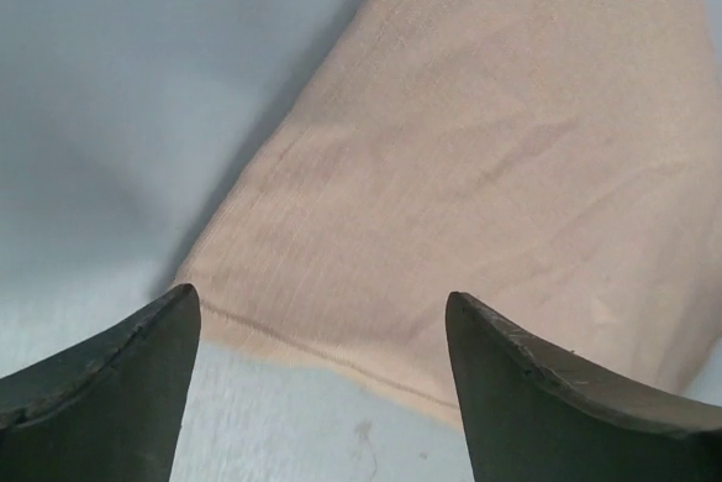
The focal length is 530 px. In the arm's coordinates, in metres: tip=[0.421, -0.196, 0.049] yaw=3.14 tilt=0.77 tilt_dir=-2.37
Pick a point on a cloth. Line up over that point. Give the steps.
Cloth: pixel (499, 162)
Going straight down, the gripper lands at: (256, 261)
Error right in the image ~ 0.118 m
Error up in the image ~ 0.018 m
Image right, in the arm's axes = (cos(yaw), sin(yaw)) = (cos(3.14), sin(3.14)) = (-1.000, 0.002)
Image up, in the arm's axes = (-sin(yaw), cos(yaw)) = (-0.002, -1.000)
Move = error right * image right + error up * image up = 0.118 * (-1.000, 0.002) + 0.018 * (-0.002, -1.000) = (-0.118, -0.018) m
New position = tip + move = (0.421, -0.196) + (-0.118, -0.018) = (0.303, -0.214) m
Distance to move = sqrt((-0.118)**2 + (-0.018)**2) = 0.119 m
Lined up before moving (within 0.02 m)? 0.119 >= 0.02, so no
